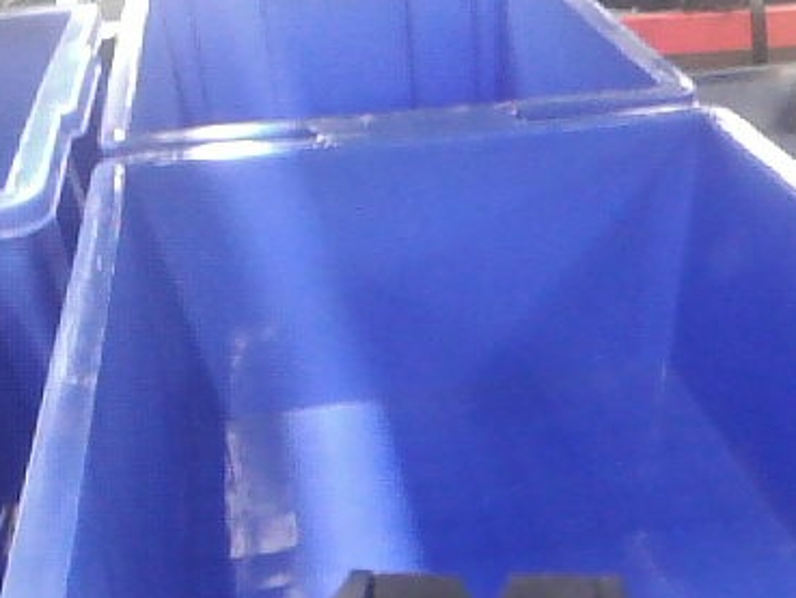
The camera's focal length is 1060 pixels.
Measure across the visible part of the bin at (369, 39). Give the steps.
Real span: about 35.2 cm
Edge pixels: (115, 59), (614, 20)
Span in the image = sqrt((614 - 115)^2 + (59 - 20)^2) = 501 px
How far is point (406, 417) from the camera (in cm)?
65.1
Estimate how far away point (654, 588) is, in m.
0.523
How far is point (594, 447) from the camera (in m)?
0.620
